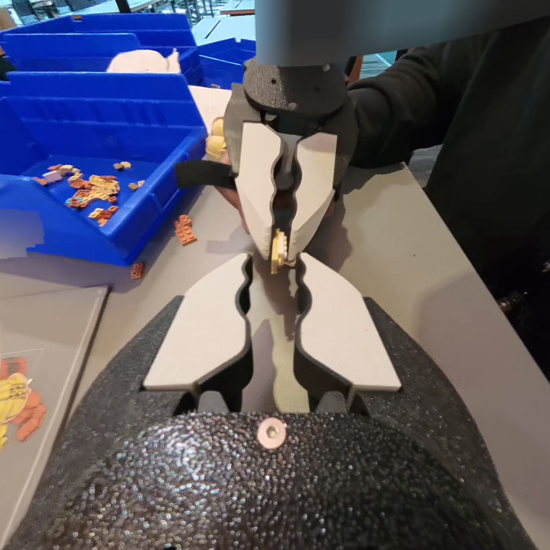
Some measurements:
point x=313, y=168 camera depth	154 millimeters
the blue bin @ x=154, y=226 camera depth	246 millimeters
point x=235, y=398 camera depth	156 millimeters
